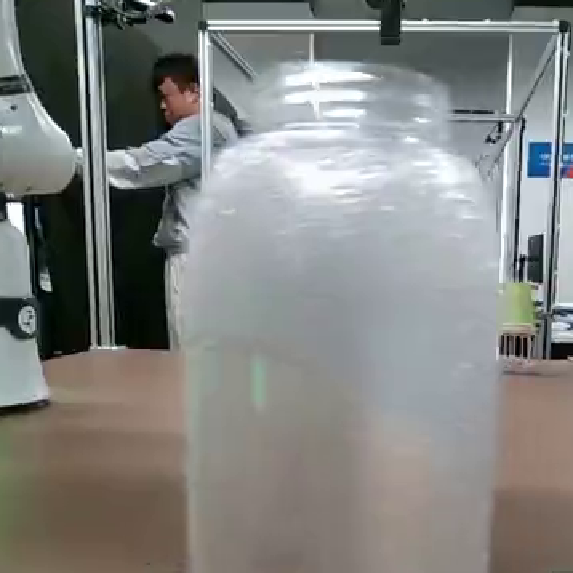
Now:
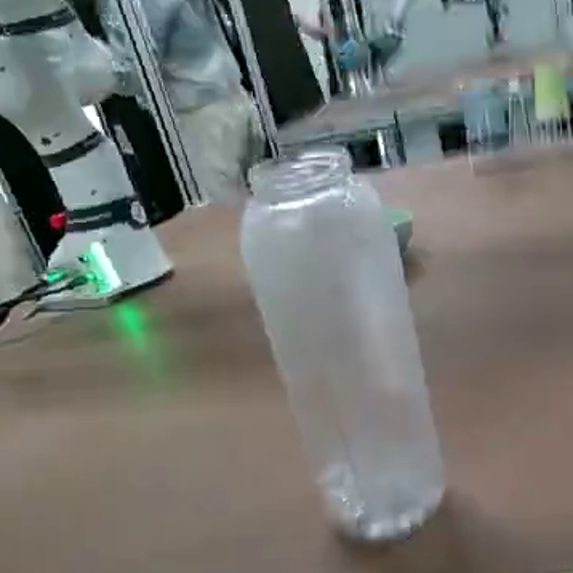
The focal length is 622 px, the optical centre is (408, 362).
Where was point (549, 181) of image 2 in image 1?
[513, 391]
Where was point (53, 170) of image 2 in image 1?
out of view
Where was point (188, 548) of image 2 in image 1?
out of view
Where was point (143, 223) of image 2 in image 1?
[29, 334]
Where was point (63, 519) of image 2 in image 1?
out of view
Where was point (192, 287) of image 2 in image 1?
[70, 426]
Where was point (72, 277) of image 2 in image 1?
out of view
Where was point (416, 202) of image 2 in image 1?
hidden
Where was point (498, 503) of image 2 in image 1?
out of view
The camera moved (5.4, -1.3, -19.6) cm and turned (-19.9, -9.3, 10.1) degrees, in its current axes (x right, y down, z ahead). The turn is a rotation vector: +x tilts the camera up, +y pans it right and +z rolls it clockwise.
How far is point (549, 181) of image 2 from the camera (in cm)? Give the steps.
Same point in image 1: (513, 391)
Lens distortion: small
Corrected for the turn = (513, 391) rotated by (19.9, 9.3, -10.1) degrees = (613, 135)
Parallax in x = 613 − 549 = 64 px
Pixels from centre = 613 − 408 = 205 px
Depth = (focal length × move right − pixels from centre × move ahead) ÷ parallax = (622 × 5.4 − 205 × (-19.6)) ÷ 64 = (3358.8 − (-4018)) ÷ 64 = 7376.8 ÷ 64 = 115.3 cm
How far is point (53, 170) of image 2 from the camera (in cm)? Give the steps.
Same point in image 1: out of view, so can't triangulate
Estimated depth ≈ 94.2 cm
